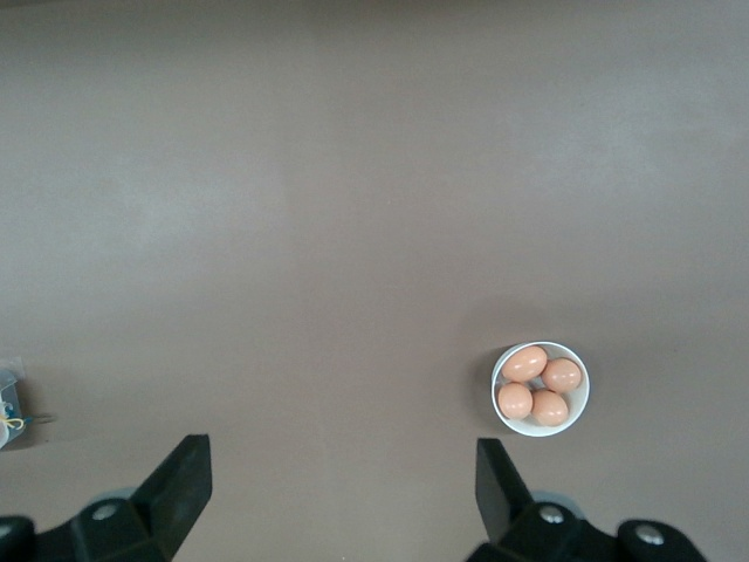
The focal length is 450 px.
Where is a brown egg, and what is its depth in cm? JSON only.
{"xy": [527, 363], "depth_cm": 54.1}
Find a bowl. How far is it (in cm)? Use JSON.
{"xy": [576, 398], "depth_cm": 54.3}
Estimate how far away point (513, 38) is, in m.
0.54
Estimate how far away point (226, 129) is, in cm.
55.1
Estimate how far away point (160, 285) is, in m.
0.57
